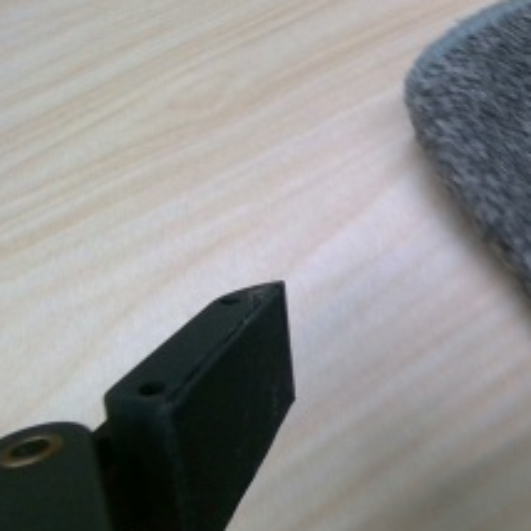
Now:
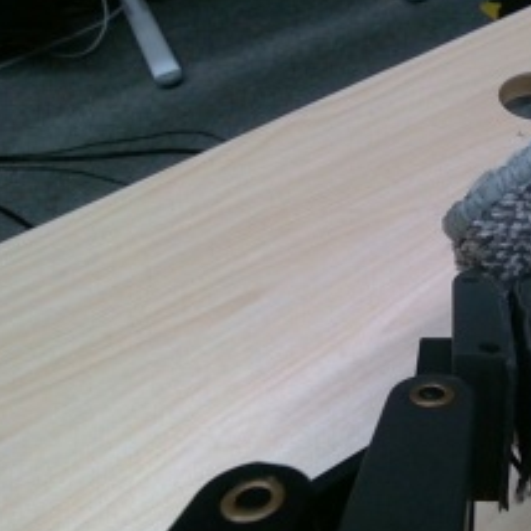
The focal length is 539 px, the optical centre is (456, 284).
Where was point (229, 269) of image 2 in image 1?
out of view
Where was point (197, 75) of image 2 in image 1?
out of view
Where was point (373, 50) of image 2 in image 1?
out of view
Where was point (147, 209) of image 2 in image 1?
out of view
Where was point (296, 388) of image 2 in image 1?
[279, 46]
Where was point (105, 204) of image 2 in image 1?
out of view
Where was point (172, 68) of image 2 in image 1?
out of view
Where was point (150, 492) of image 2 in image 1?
[81, 151]
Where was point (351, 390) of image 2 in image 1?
[352, 54]
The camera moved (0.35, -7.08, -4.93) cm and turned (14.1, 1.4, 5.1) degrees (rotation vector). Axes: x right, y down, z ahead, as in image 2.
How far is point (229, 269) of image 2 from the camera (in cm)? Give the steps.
Match in image 1: out of view, so can't triangulate
Depth by eye ≈ 26.7 cm
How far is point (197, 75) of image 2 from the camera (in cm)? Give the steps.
Match in image 1: out of view, so can't triangulate
Depth by eye ≈ 140.3 cm
